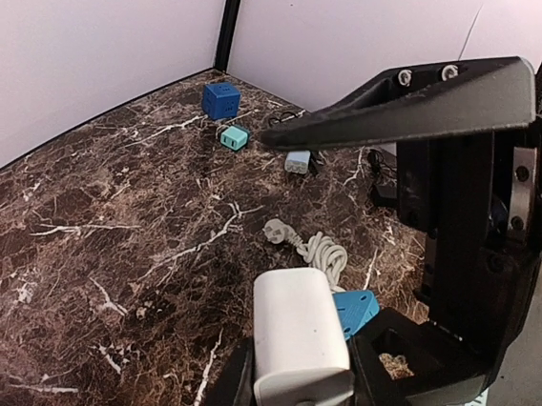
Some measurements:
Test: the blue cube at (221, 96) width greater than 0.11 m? nope
